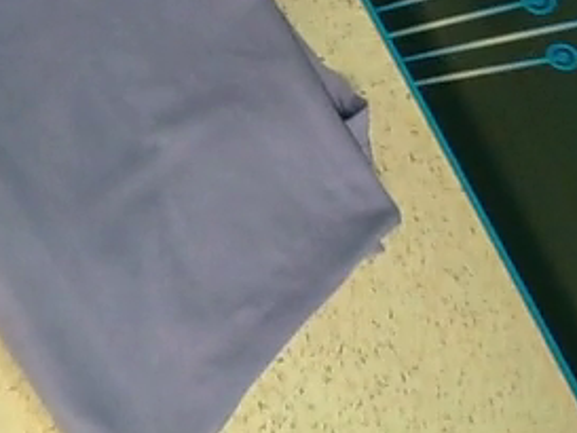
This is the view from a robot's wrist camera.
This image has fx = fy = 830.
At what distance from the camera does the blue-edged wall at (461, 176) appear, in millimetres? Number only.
553
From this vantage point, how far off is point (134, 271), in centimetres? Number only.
34.9
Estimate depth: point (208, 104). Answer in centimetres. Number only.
37.9
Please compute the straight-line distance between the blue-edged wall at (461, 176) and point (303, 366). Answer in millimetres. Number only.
186
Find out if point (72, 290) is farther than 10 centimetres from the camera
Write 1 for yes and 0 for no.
1
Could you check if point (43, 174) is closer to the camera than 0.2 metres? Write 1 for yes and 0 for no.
0
